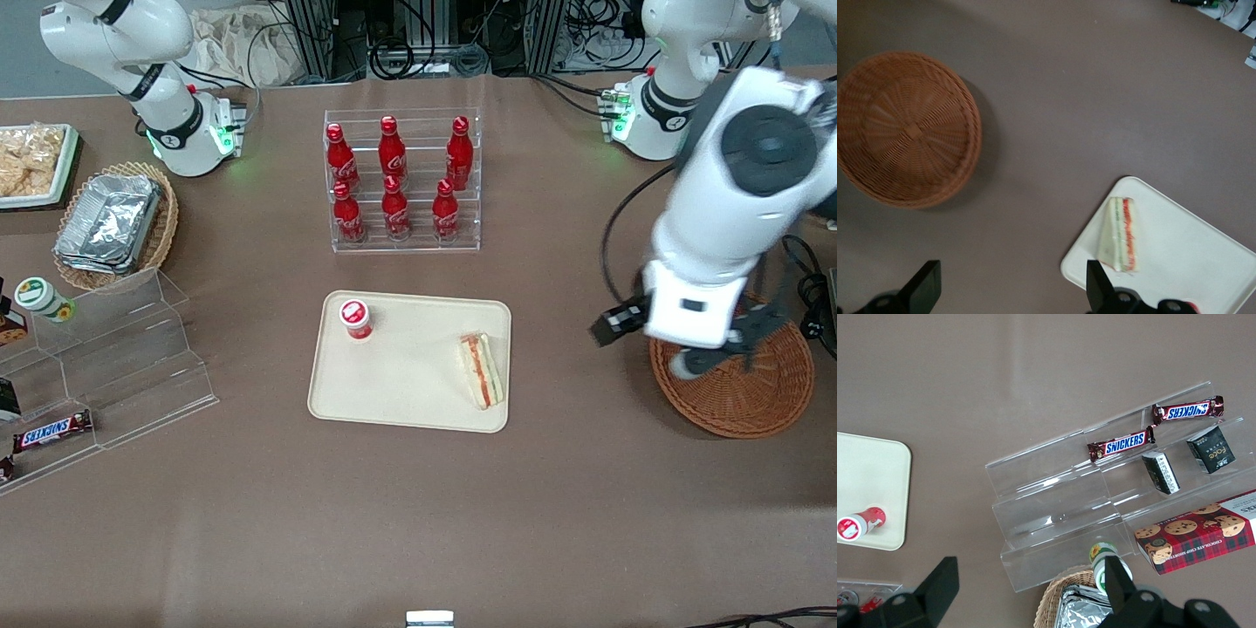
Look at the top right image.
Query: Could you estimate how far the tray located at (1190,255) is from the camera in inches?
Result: 21.2 inches
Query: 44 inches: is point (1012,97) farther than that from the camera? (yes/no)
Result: no
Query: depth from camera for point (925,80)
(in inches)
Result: 19.5 inches
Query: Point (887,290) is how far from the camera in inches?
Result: 22.3 inches
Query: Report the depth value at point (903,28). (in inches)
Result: 19.8 inches
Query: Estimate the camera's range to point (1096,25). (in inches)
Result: 19.5 inches
